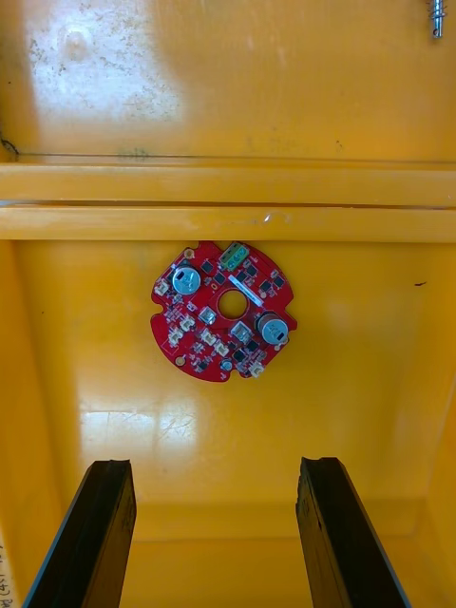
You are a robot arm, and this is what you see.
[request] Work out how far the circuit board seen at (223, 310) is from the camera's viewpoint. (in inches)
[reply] 9.6 inches
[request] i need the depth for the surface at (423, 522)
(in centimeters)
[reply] 31.4 centimeters
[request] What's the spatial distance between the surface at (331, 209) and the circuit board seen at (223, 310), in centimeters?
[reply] 10.3 centimeters
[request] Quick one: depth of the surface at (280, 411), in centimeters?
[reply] 27.7 centimeters
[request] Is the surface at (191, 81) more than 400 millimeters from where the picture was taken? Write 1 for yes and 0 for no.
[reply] 0
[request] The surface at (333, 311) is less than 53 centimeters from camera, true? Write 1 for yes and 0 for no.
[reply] 1
